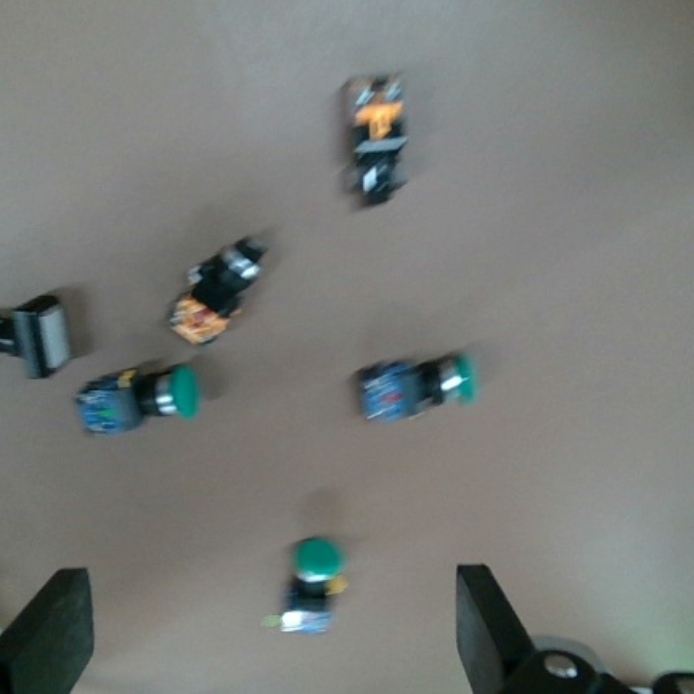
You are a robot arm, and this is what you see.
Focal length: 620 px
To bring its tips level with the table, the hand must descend 29.1 cm.
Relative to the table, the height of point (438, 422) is 0.0 cm.
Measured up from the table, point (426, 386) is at 2.4 cm.
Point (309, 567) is 3.0 cm above the table.
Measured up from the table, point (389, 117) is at 3.4 cm.
